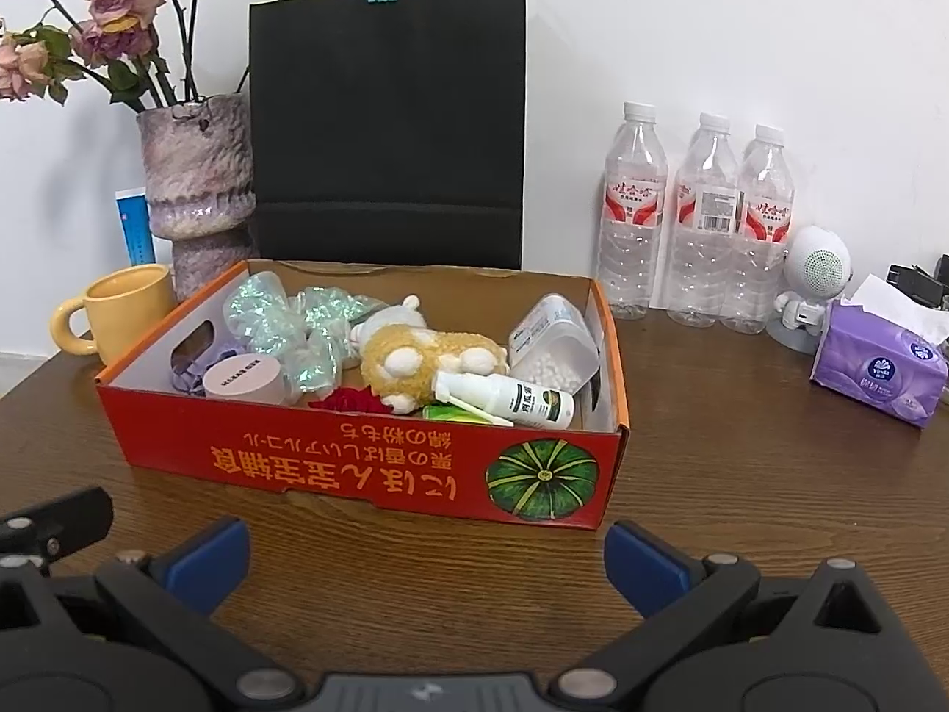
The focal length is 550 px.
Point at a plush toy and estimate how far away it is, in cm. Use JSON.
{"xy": [430, 359], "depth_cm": 37.2}
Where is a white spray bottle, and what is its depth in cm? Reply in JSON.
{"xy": [507, 397], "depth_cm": 34.8}
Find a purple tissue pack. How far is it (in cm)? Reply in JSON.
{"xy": [881, 370], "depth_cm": 36.9}
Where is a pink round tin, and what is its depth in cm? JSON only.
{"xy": [244, 378], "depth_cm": 34.8}
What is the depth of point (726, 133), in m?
0.43
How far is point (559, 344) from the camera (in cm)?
36.4
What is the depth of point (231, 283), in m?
0.47
